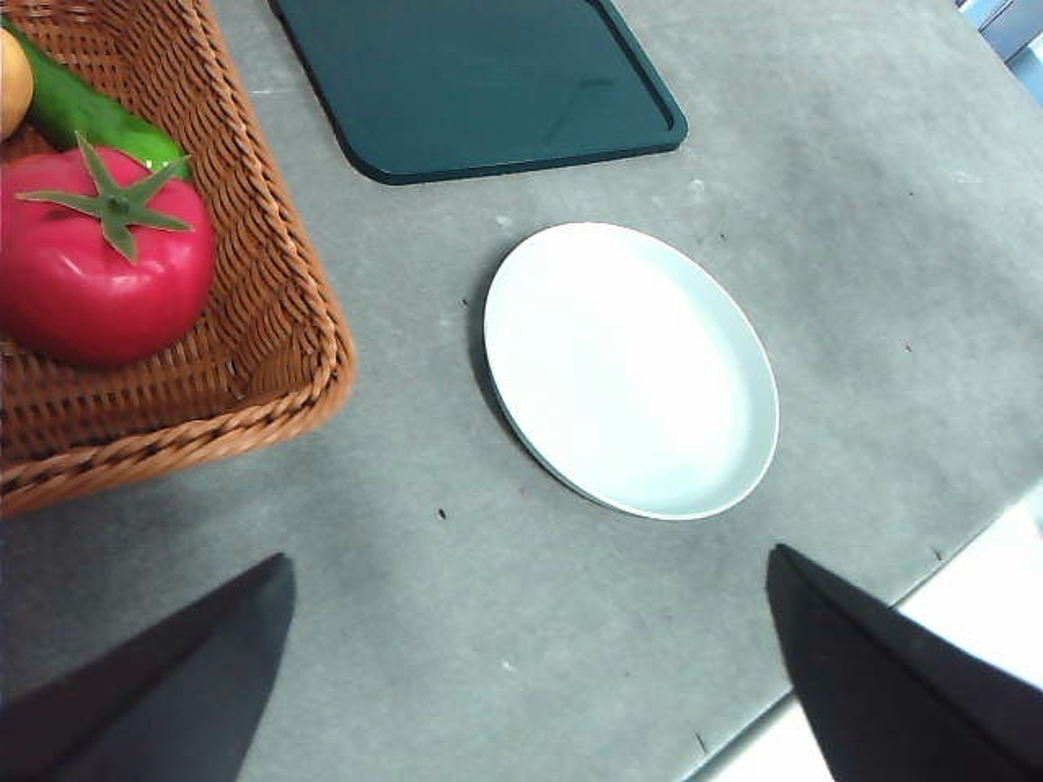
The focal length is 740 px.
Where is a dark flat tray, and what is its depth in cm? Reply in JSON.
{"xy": [475, 83], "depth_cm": 48.4}
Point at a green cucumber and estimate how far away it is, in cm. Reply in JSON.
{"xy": [90, 114], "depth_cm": 32.1}
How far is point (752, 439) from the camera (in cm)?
43.3
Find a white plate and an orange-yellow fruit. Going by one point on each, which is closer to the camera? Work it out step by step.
White plate: pixel (634, 367), depth ~ 43.0 cm
Orange-yellow fruit: pixel (13, 83), depth ~ 29.7 cm
Comparison: 29.7 < 43.0
Answer: orange-yellow fruit
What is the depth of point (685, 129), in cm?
55.2
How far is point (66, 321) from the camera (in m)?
0.259
